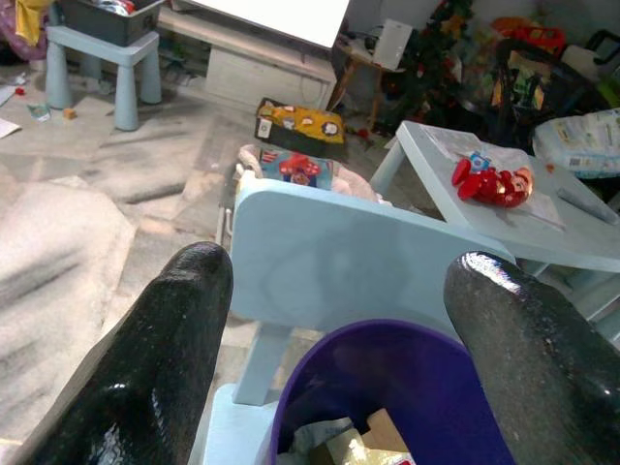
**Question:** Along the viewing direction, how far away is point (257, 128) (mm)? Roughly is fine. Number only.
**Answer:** 1595

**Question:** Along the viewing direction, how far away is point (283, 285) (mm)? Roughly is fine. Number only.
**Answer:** 463

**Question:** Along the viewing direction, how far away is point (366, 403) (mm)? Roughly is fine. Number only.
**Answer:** 461

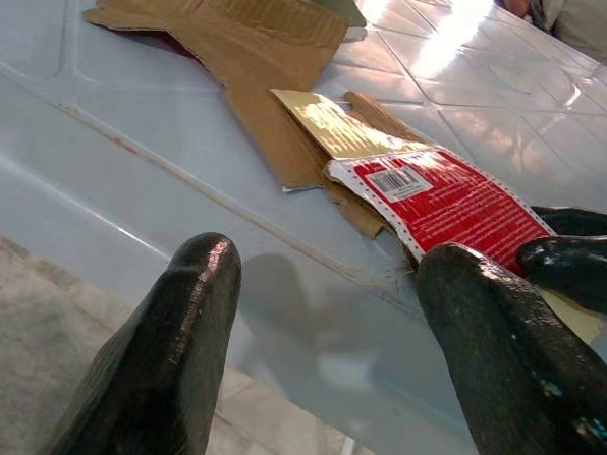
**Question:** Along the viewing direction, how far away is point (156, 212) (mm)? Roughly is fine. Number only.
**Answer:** 128

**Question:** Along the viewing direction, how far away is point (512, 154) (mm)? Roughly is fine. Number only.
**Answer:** 278

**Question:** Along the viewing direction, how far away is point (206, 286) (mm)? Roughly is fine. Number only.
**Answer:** 75

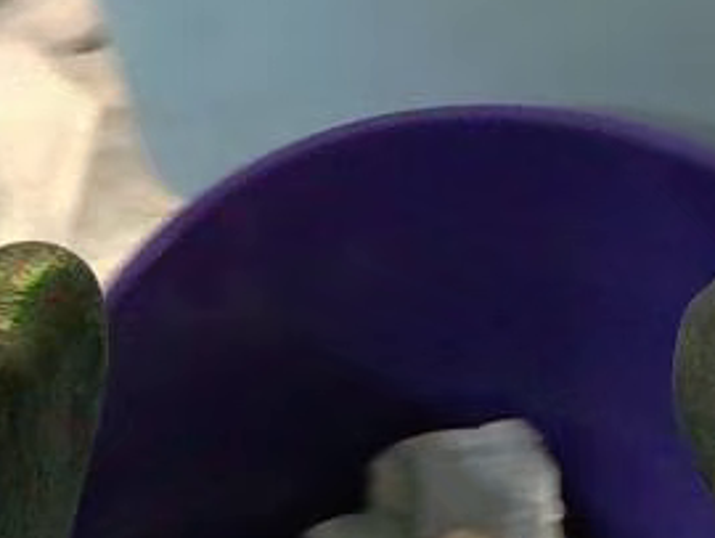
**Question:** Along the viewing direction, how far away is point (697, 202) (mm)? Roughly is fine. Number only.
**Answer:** 367

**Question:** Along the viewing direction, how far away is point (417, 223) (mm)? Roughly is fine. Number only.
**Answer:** 398

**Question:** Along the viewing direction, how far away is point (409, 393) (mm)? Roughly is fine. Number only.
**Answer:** 471

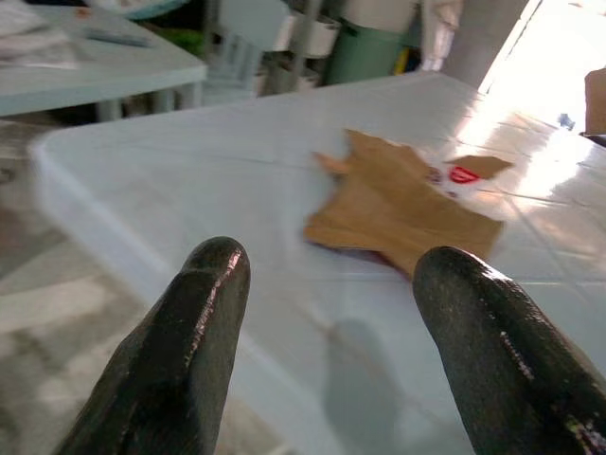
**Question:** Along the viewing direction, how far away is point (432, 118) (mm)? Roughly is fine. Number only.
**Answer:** 481

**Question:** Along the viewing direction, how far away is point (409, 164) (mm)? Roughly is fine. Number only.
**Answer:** 301

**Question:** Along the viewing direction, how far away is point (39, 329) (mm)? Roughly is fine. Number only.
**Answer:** 878

